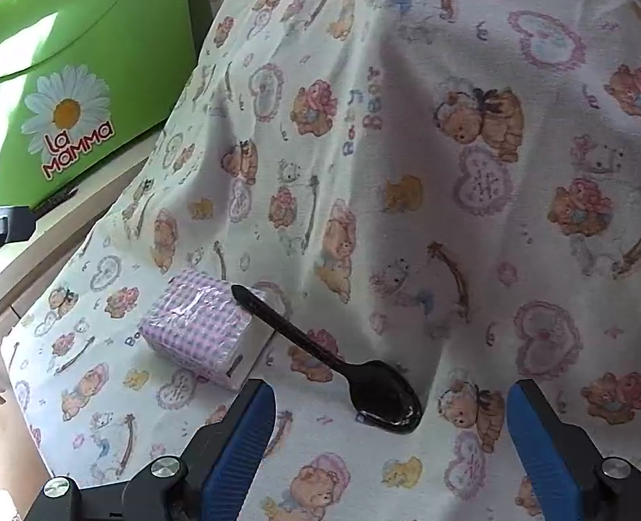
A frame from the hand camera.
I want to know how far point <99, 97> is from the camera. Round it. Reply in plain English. Along the camera's viewing axis, point <99, 97> is 41 centimeters out.
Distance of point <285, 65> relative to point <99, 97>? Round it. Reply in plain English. The direct distance between point <99, 97> and point <285, 65> works out to 32 centimeters.
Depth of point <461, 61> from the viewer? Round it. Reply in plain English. From the lens, point <461, 61> is about 14 centimeters away.
